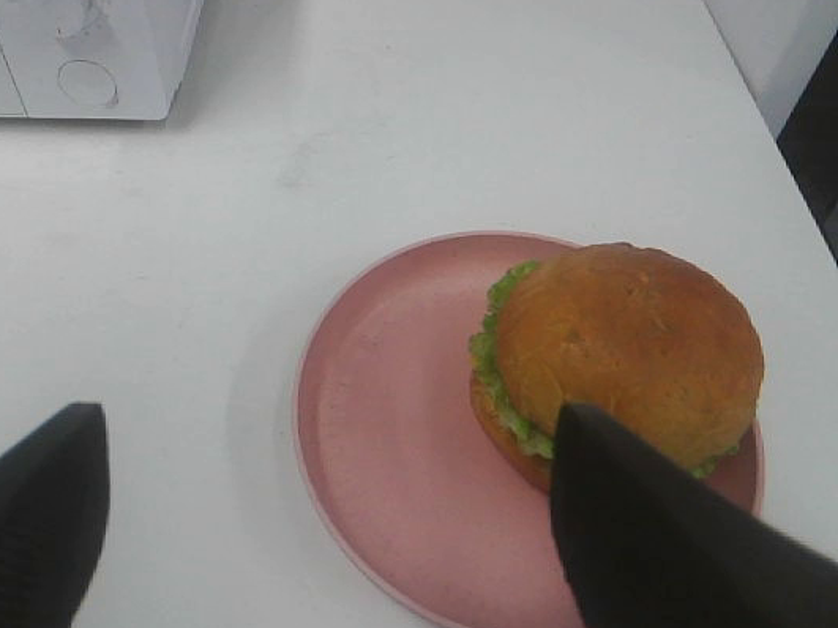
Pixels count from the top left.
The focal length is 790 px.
(1) Along the direction of approach, how far does the round pink plate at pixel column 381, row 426 lie ahead of the tips?
Solution: 0.231 meters.
(2) Compute the distance from the fingertips to the burger.
Solution: 0.215 meters.
(3) Must the end effector translate rightward to align with the round pink plate? Answer yes or no.
Solution: Yes.
